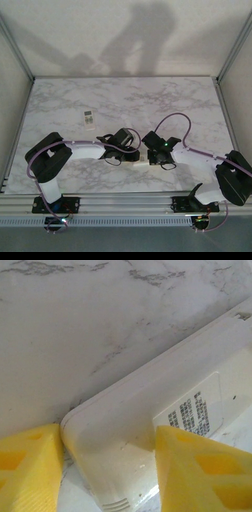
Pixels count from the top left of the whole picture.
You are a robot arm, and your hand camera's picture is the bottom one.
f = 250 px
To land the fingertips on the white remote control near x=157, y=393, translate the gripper 18 mm right, 18 mm up and 4 mm forward.
